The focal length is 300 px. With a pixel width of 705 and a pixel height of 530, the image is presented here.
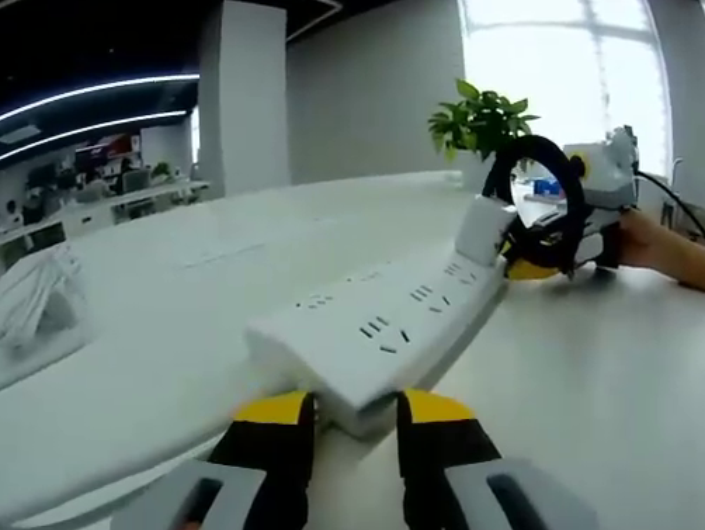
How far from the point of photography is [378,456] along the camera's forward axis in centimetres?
10.2

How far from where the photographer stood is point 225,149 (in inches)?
88.85

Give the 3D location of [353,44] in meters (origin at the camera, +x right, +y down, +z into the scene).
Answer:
(0.019, -2.287, 2.466)

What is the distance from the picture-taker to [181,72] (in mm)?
3309

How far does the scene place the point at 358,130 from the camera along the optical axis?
2.800 m

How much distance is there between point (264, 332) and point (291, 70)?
4099 millimetres

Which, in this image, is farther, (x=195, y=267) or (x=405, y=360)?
(x=195, y=267)

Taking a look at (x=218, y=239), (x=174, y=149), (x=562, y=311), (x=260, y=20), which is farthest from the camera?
(x=174, y=149)

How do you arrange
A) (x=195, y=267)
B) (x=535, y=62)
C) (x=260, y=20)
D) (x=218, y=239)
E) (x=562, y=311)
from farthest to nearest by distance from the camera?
(x=260, y=20)
(x=535, y=62)
(x=218, y=239)
(x=195, y=267)
(x=562, y=311)

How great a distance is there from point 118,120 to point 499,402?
610.7 centimetres

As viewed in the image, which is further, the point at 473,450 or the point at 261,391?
the point at 261,391

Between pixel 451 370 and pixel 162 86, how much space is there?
573.9cm

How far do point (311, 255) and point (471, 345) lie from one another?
0.211m

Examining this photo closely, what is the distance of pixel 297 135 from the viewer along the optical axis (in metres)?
3.524

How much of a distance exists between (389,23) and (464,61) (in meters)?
0.914

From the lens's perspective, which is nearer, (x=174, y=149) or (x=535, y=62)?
(x=535, y=62)

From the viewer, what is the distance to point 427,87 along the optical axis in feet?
6.981

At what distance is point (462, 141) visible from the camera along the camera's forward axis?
2.579 feet

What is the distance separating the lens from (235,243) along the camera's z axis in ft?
1.270

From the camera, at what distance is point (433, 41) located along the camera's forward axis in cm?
191.2

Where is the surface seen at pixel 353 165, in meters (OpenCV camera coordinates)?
(0.010, -1.046, 3.001)

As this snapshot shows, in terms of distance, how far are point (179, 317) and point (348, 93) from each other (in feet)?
10.252

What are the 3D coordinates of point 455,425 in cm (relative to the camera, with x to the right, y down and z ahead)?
(3.1, 4.9, 7.7)
